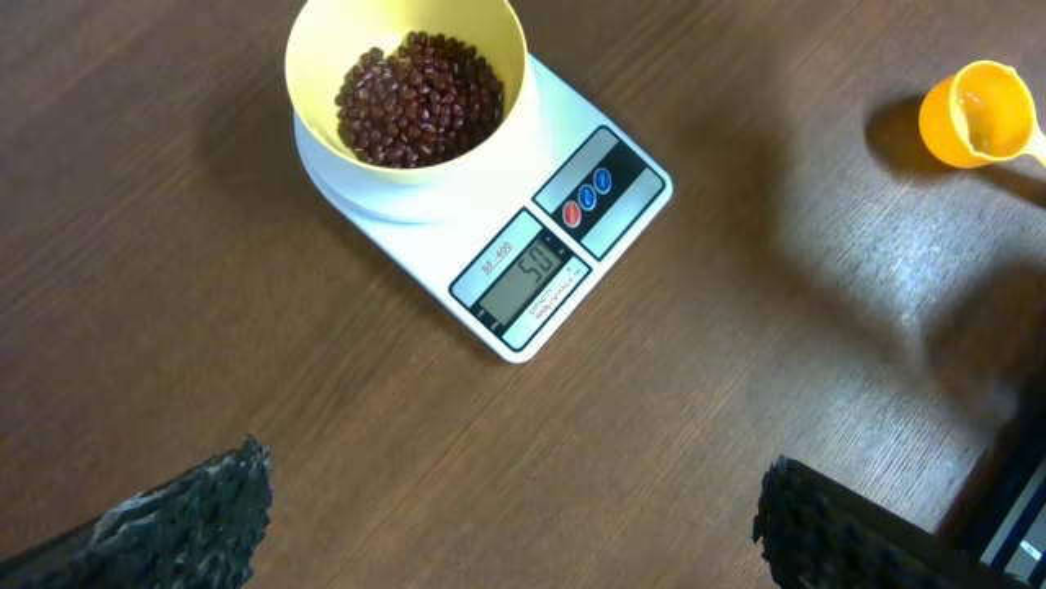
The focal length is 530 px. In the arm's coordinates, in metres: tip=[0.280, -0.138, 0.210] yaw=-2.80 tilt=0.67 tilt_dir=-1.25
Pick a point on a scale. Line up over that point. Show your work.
Scale: at (510, 236)
Going straight down, the gripper lands at: (514, 434)
Offset right in the picture ≈ -0.004 m
Offset up in the picture ≈ 0.113 m
Picture right, in the arm's axes = (cos(yaw), sin(yaw)) = (cos(-2.80), sin(-2.80)) = (-0.942, -0.335)
Picture up, in the arm's axes = (-sin(yaw), cos(yaw)) = (0.335, -0.942)
Move = offset right * picture right + offset up * picture up = -0.004 * (-0.942, -0.335) + 0.113 * (0.335, -0.942) = (0.042, -0.105) m
Target = tip + move = (0.280, -0.138) + (0.042, -0.105) = (0.322, -0.243) m
Distance to move = sqrt(0.042^2 + (-0.105)^2) = 0.113 m
Lined up before moving (within 0.02 m)? 0.113 >= 0.02, so no
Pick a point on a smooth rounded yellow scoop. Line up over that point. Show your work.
Smooth rounded yellow scoop: at (978, 125)
Going straight down, the gripper lands at: (514, 434)
Offset right in the picture ≈ 0.303 m
Offset up in the picture ≈ 0.200 m
Picture right, in the arm's axes = (cos(yaw), sin(yaw)) = (cos(-2.80), sin(-2.80)) = (-0.942, -0.335)
Picture up, in the arm's axes = (-sin(yaw), cos(yaw)) = (0.335, -0.942)
Move = offset right * picture right + offset up * picture up = 0.303 * (-0.942, -0.335) + 0.200 * (0.335, -0.942) = (-0.218, -0.290) m
Target = tip + move = (0.280, -0.138) + (-0.218, -0.290) = (0.062, -0.428) m
Distance to move = sqrt((-0.218)^2 + (-0.290)^2) = 0.363 m
Lined up before moving (within 0.02 m)? 0.363 >= 0.02, so no
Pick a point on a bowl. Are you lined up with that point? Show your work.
Bowl: at (344, 26)
Going straight down, the gripper lands at: (514, 434)
Offset right in the picture ≈ -0.096 m
Offset up in the picture ≈ 0.214 m
Picture right, in the arm's axes = (cos(yaw), sin(yaw)) = (cos(-2.80), sin(-2.80)) = (-0.942, -0.335)
Picture up, in the arm's axes = (-sin(yaw), cos(yaw)) = (0.335, -0.942)
Move = offset right * picture right + offset up * picture up = -0.096 * (-0.942, -0.335) + 0.214 * (0.335, -0.942) = (0.162, -0.169) m
Target = tip + move = (0.280, -0.138) + (0.162, -0.169) = (0.442, -0.307) m
Distance to move = sqrt(0.162^2 + (-0.169)^2) = 0.234 m
Lined up (within 0.02 m)? 0.234 >= 0.02, so no
